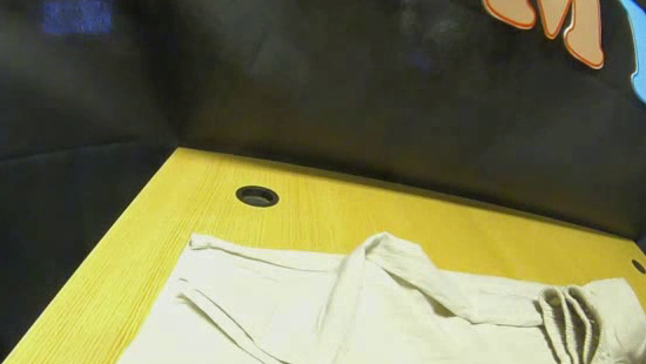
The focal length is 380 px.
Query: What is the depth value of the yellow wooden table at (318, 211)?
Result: The yellow wooden table at (318, 211) sits about 48.4 centimetres away.
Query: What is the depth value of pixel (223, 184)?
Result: Pixel (223, 184) sits about 50.2 centimetres away.
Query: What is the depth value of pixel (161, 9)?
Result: Pixel (161, 9) sits about 42.2 centimetres away.
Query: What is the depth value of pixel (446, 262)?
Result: Pixel (446, 262) sits about 43.2 centimetres away.
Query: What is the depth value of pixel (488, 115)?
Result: Pixel (488, 115) sits about 55.7 centimetres away.
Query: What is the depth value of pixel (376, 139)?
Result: Pixel (376, 139) sits about 57.7 centimetres away.
